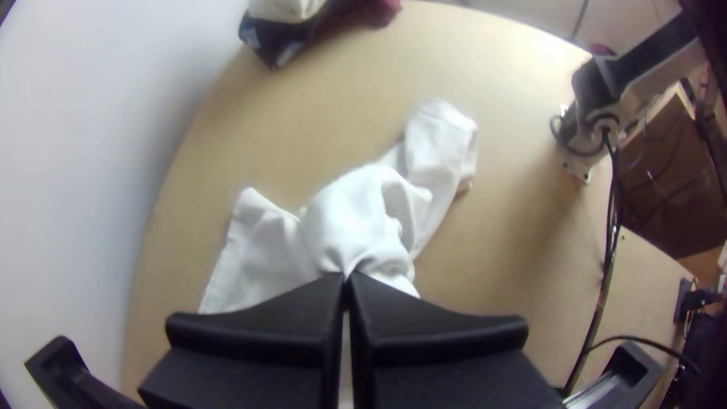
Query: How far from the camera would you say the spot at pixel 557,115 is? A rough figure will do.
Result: 273 millimetres
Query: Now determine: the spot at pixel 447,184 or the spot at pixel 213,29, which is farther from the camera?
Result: the spot at pixel 213,29
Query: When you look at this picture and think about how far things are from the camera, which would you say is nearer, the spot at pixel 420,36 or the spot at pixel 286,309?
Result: the spot at pixel 286,309
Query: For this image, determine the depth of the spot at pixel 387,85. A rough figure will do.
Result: 355 millimetres
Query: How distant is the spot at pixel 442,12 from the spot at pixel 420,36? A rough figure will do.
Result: 99 millimetres
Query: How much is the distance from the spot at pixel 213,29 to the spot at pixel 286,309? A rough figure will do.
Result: 746 millimetres
